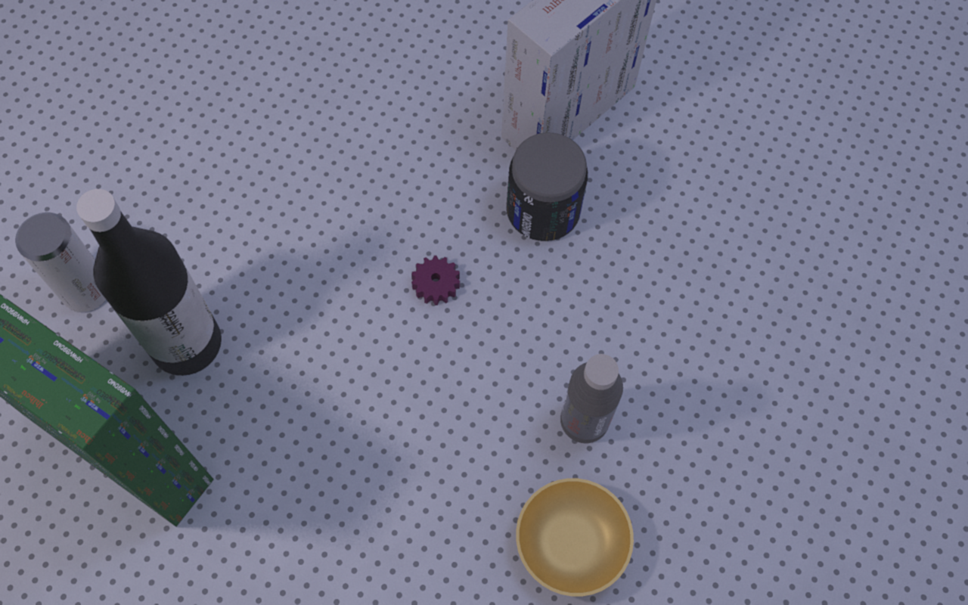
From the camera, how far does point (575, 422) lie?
1050 mm

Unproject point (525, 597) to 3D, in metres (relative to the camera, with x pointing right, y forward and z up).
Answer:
(0.040, 1.038, -0.285)

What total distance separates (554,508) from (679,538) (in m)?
0.127

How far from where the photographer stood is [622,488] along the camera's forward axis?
1.083m

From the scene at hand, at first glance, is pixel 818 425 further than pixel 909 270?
No

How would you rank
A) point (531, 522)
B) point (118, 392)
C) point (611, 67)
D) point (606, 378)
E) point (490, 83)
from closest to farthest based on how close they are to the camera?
point (118, 392) → point (606, 378) → point (531, 522) → point (611, 67) → point (490, 83)

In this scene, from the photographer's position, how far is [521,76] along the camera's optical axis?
110.5 centimetres

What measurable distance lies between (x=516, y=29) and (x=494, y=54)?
0.806 feet

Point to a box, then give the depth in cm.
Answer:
(570, 63), 107.8 cm

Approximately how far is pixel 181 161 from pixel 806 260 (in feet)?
2.329

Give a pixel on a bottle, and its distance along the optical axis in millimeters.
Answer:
(591, 399), 992 millimeters

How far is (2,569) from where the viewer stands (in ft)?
3.416

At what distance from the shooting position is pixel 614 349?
1.142 metres

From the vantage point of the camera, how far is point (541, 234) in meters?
1.169

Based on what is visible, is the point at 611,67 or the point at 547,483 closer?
the point at 547,483

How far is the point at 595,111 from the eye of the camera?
4.041 ft

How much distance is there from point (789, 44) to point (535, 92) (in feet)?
1.265

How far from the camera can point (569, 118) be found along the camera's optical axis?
118.5cm

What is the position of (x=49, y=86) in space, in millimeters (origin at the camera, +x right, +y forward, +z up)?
(-509, 1262, 253)
